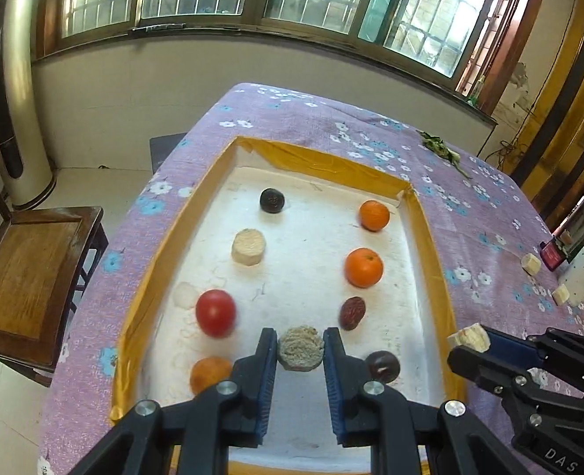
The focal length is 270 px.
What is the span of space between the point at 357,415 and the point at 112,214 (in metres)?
1.504

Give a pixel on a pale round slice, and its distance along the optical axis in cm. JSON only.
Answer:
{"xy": [248, 247], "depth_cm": 22.5}

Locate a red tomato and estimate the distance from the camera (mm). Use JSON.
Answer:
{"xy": [216, 314], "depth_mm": 167}

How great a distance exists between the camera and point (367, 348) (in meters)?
0.197

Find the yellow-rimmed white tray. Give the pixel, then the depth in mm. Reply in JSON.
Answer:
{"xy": [426, 243], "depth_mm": 258}

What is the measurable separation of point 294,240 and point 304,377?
132mm

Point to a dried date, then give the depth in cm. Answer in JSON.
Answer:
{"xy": [352, 314], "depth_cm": 20.2}

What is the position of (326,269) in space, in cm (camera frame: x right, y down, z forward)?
(3.1, 2.9, 24.6)

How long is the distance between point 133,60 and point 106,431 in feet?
4.940

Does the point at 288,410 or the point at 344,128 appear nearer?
the point at 288,410

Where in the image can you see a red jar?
(553,256)

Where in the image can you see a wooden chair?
(30, 271)

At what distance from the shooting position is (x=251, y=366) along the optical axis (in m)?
0.088

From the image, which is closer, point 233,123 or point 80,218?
point 233,123

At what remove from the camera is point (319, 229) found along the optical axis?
0.281 m

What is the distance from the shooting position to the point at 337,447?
0.139 m

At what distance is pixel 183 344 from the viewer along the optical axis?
170 millimetres

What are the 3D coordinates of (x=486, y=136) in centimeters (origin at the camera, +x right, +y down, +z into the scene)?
(112.5, -62.8, 120.5)

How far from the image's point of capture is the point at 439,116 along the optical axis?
1182mm

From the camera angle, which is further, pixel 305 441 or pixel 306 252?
pixel 306 252

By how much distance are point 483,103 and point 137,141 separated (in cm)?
193.6

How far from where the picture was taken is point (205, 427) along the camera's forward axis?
56 millimetres

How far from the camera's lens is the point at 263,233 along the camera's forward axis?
10.21 inches
